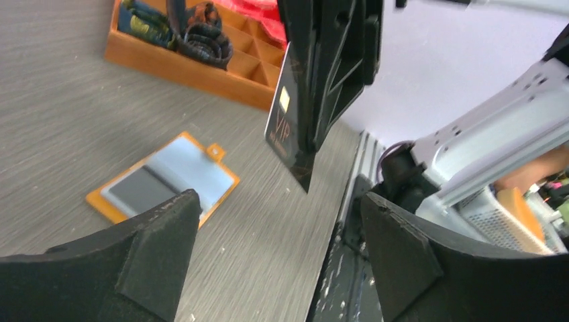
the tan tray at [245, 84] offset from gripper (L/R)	left 0.063 m
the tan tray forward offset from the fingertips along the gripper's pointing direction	0.340 m
